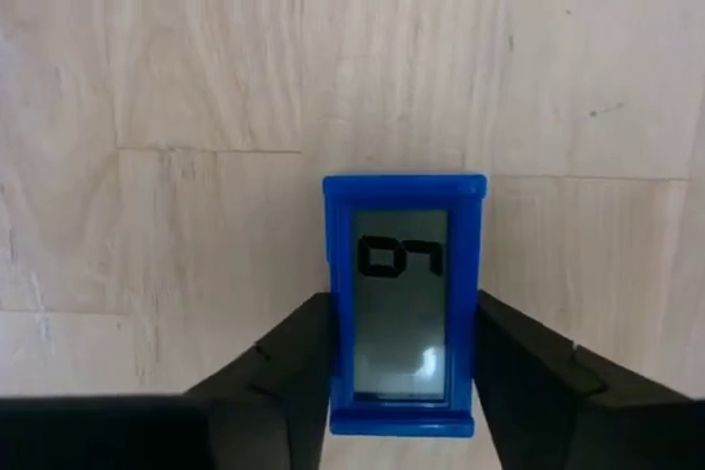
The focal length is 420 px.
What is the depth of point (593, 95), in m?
0.090
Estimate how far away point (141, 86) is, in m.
0.092
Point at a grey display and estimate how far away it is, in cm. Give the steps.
Position in the image: (400, 240)
Opposite edges: (400, 212), (400, 398)
Size in the image = 398 - 212 = 186 px
Real size ≈ 4.4 cm
Depth = focal length × real size / size in the image = 420 × 4.4 / 186 = 9.9 cm
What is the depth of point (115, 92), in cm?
9.2
